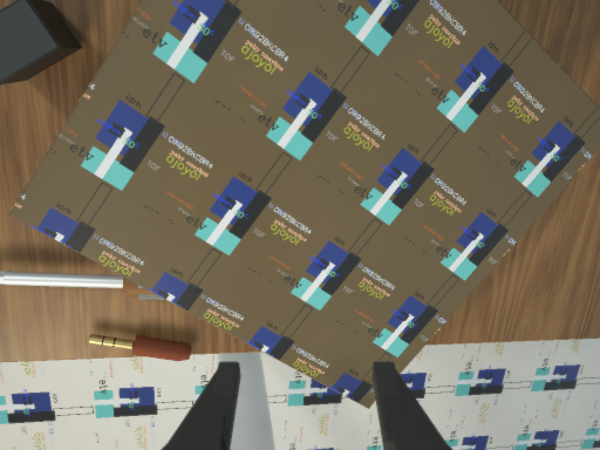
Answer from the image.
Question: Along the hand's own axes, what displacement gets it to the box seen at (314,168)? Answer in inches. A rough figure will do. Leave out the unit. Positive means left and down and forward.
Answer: (0, -1, 4)

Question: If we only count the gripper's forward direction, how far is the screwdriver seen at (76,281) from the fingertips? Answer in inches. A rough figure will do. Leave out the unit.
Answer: 5

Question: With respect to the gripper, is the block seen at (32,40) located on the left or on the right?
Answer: left

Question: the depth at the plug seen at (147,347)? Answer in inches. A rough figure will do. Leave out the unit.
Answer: 13

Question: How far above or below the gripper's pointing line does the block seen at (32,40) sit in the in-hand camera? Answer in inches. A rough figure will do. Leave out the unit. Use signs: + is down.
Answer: -3

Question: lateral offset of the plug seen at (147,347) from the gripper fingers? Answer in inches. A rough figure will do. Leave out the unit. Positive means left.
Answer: 4

